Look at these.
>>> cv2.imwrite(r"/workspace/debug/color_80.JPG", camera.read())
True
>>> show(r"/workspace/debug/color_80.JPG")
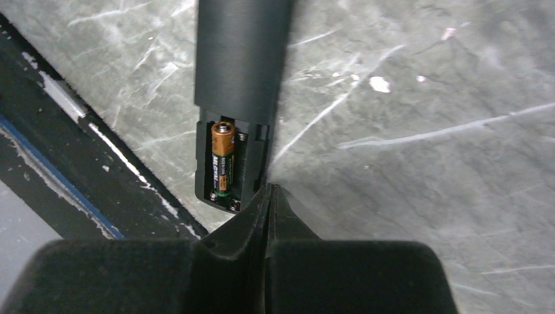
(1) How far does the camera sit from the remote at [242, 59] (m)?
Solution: Roughly 0.115 metres.
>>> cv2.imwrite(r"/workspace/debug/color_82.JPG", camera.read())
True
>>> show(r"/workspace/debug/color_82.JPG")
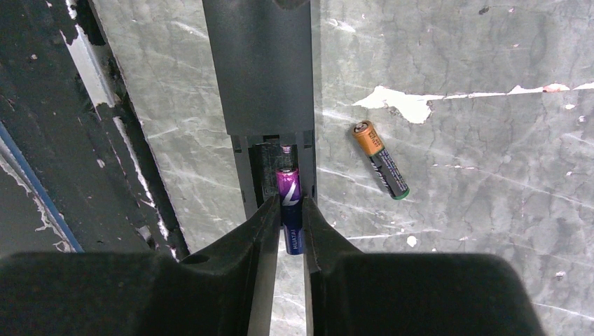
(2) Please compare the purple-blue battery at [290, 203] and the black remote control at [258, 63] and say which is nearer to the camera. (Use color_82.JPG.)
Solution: The black remote control.
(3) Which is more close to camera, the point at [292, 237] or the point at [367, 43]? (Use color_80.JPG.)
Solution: The point at [292, 237].
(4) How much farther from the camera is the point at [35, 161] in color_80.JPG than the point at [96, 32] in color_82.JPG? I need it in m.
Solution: 0.071 metres.
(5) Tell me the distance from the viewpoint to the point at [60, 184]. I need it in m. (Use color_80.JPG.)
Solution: Roughly 0.200 metres.
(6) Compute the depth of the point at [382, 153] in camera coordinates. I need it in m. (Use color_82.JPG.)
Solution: Roughly 0.137 metres.
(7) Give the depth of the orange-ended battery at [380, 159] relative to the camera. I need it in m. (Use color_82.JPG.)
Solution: Roughly 0.138 metres.
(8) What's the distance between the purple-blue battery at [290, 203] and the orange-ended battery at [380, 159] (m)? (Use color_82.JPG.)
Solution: Roughly 0.047 metres.
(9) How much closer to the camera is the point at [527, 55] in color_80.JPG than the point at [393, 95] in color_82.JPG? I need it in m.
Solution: 0.033 metres.
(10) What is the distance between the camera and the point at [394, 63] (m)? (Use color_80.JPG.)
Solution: Roughly 0.111 metres.
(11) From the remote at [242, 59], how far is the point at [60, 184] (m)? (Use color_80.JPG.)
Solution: Roughly 0.176 metres.
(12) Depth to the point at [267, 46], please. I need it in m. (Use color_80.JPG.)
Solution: Roughly 0.114 metres.
